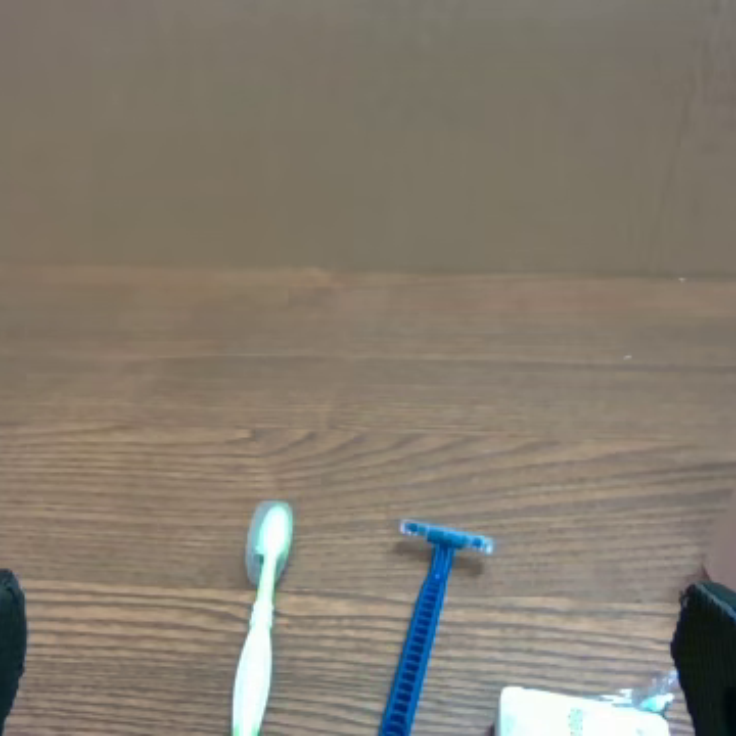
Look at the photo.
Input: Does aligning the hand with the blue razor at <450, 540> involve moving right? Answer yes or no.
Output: Yes.
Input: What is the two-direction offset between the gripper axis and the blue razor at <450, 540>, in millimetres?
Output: Move 44 millimetres to the right and 135 millimetres down.
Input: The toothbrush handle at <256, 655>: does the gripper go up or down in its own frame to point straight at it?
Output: Go down.
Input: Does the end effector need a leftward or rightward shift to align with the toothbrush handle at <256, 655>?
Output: For the toothbrush handle at <256, 655>, it's left.
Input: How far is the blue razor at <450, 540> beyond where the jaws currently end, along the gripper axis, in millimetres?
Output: I'd say 172 millimetres.
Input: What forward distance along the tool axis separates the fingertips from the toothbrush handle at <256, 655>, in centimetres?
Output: Still 11.2 centimetres.
